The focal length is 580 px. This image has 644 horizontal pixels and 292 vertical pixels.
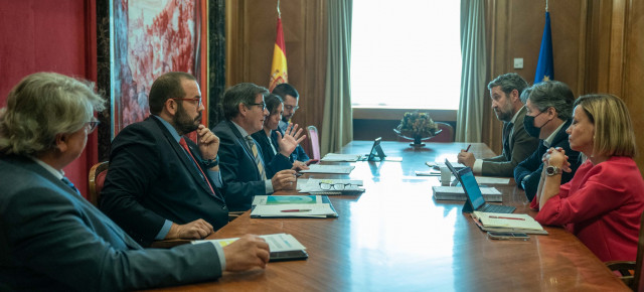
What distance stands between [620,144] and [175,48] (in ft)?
12.5

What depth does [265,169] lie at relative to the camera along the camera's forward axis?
147 inches

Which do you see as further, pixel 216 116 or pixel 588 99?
pixel 216 116

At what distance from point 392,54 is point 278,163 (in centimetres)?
412

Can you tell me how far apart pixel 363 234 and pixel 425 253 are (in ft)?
0.91

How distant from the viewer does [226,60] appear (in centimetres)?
682

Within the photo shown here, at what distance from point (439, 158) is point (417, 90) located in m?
3.05

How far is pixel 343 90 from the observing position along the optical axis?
7469 millimetres

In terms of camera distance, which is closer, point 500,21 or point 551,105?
point 551,105

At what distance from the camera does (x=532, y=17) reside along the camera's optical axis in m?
6.88

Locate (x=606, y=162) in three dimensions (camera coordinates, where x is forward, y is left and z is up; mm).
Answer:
(2125, -1034, -60)

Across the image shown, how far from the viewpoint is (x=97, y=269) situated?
4.22ft

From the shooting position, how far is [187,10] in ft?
17.5

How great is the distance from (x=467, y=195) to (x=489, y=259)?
0.63 metres

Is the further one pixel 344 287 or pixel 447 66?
pixel 447 66

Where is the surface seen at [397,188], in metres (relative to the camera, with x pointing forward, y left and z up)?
(2.98, -0.39, -0.22)

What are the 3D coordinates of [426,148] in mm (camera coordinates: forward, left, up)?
(5449, -972, -23)

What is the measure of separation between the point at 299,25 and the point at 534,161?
4.45 meters

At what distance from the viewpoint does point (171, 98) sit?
8.35ft

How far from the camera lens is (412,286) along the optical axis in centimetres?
143

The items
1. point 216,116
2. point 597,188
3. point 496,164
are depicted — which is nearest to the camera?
point 597,188

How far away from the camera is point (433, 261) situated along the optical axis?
1646 mm

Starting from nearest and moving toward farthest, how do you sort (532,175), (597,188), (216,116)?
(597,188), (532,175), (216,116)
